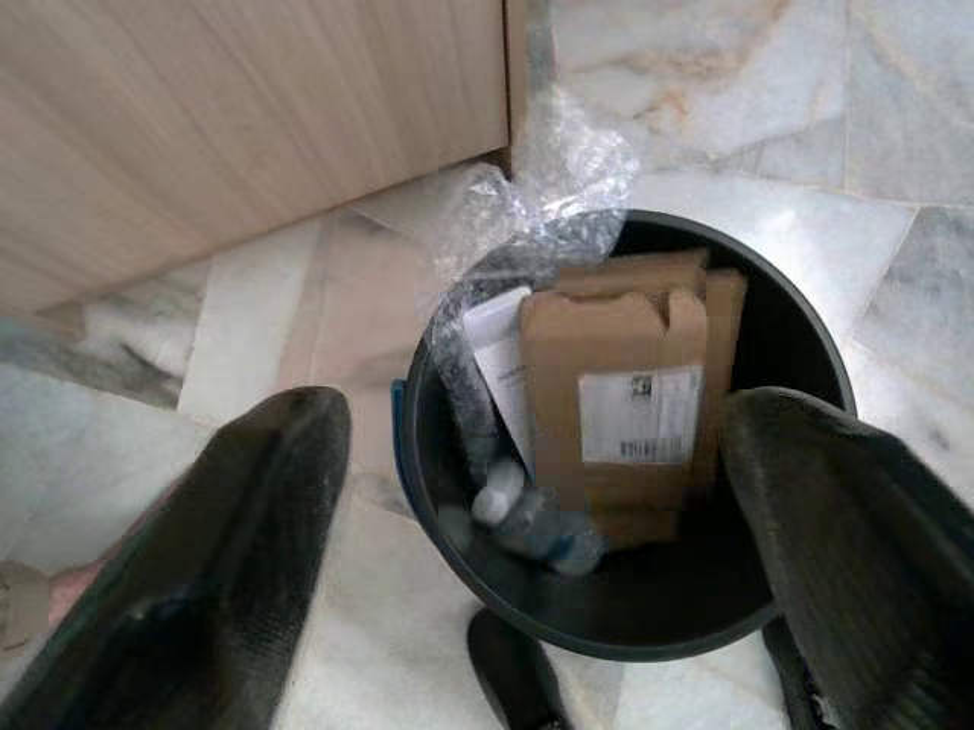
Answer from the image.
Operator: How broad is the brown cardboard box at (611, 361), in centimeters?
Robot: I'd say 12.7 centimeters.
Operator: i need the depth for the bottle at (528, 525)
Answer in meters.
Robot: Approximately 0.535 meters.
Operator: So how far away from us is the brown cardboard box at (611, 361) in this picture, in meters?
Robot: About 0.450 meters.
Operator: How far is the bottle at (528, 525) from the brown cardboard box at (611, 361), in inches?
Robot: About 6.8 inches.
